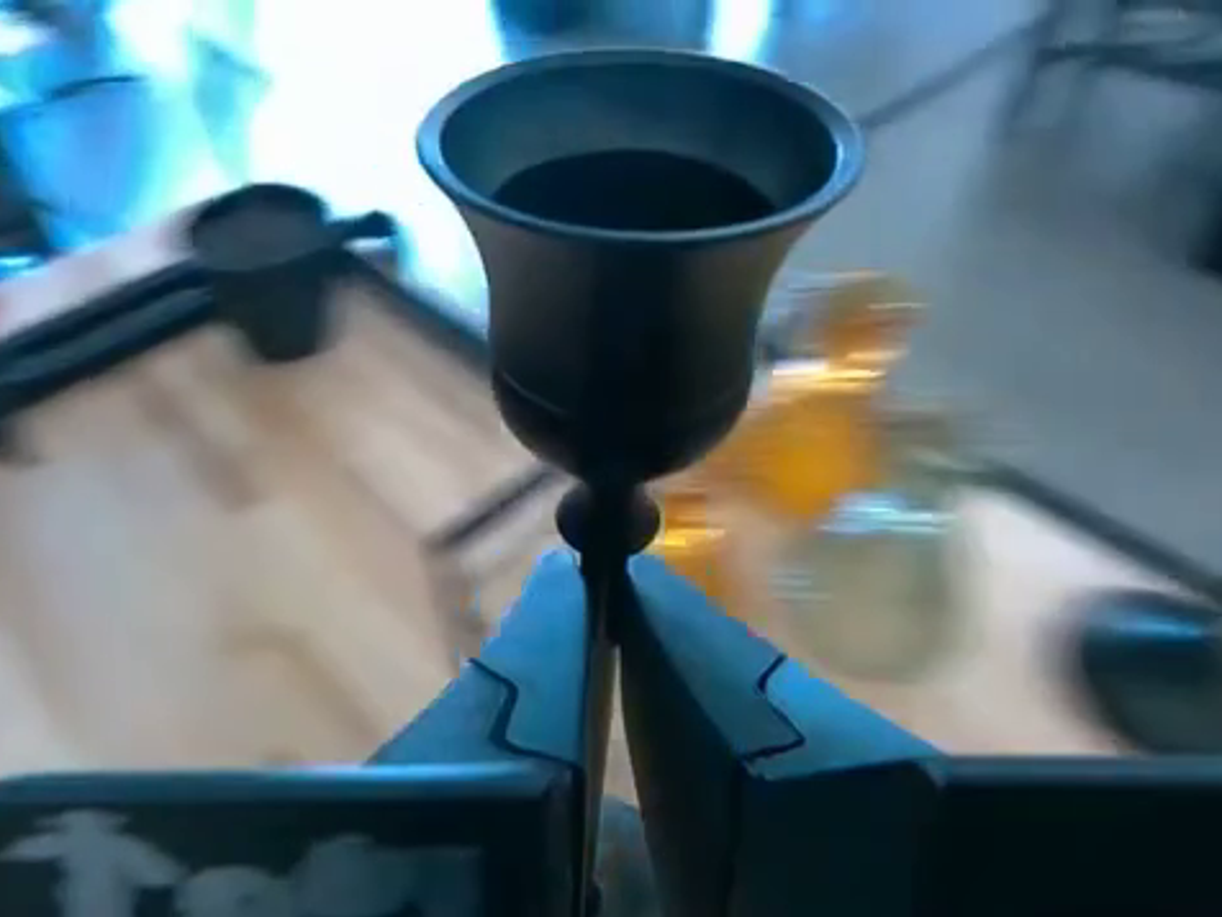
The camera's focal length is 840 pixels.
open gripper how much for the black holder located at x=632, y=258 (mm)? 38 mm
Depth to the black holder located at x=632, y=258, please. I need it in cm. 7.3 cm
